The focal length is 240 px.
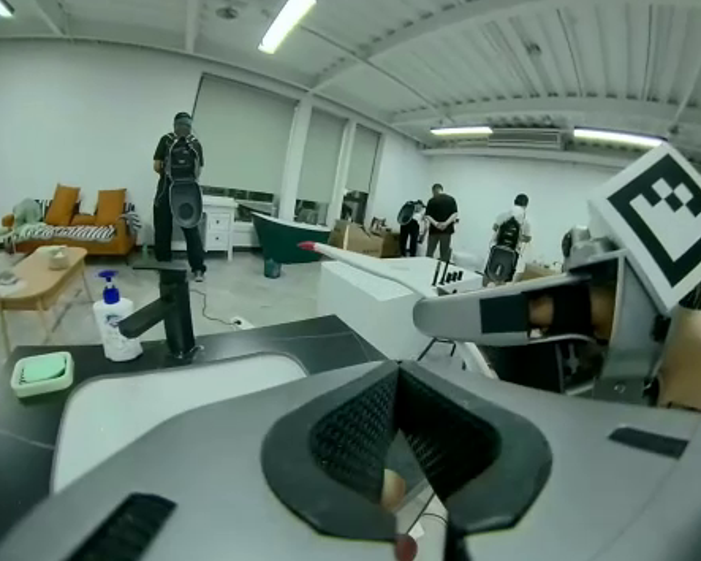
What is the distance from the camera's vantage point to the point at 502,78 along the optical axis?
1.796 metres

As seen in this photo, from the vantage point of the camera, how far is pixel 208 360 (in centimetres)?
45.1

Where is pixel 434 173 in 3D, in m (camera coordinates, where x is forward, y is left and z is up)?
(4.607, -1.781, 2.312)

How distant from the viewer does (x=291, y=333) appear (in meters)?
0.587

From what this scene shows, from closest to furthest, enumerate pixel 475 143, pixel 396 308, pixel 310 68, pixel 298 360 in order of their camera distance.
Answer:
pixel 298 360 < pixel 396 308 < pixel 310 68 < pixel 475 143

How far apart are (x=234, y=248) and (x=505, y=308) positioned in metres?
4.107

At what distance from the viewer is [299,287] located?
9.182 feet

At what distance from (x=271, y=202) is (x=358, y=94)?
2.342 metres

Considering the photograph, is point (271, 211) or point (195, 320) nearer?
point (195, 320)

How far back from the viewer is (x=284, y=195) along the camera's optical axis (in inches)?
149.30

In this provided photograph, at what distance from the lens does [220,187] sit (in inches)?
131.11

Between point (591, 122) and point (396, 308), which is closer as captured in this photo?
point (396, 308)

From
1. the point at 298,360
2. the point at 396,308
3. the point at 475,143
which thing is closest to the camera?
the point at 298,360

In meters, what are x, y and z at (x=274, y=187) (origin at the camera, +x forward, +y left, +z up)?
(3.782, 1.303, 1.507)

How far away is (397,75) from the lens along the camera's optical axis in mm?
2444

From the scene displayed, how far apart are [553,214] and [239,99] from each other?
5.284 metres

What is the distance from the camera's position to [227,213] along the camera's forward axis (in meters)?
2.981

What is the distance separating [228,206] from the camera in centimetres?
295.3

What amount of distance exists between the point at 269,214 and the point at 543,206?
4.695 metres

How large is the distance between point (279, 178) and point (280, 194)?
0.872ft

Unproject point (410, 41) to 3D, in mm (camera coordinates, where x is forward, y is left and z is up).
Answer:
(1516, -469, 2193)

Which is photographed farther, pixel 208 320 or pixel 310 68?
pixel 310 68

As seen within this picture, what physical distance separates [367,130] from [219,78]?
9.007 feet
